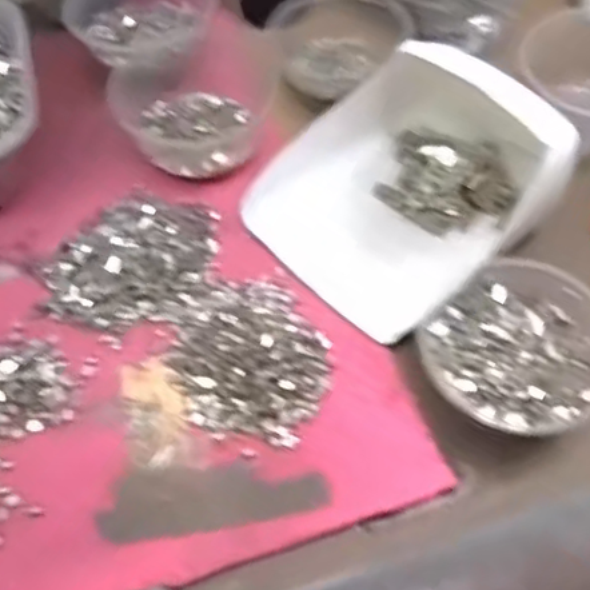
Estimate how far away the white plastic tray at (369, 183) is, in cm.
51.8
